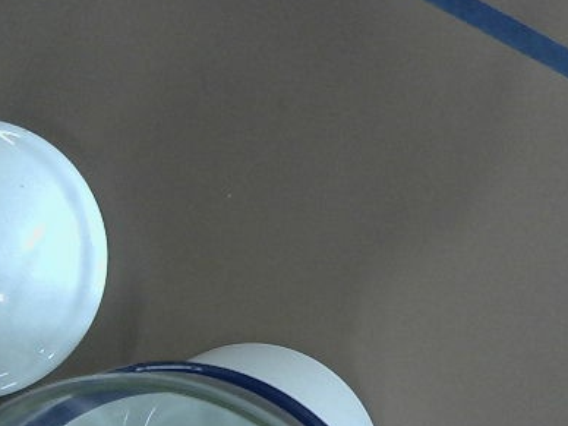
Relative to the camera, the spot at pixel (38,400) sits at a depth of 0.186 m.
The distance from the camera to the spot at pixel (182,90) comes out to 0.275 m.
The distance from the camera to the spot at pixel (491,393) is 0.247 m.
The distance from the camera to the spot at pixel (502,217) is 0.251 m.
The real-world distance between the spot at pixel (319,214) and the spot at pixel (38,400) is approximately 0.121 m.
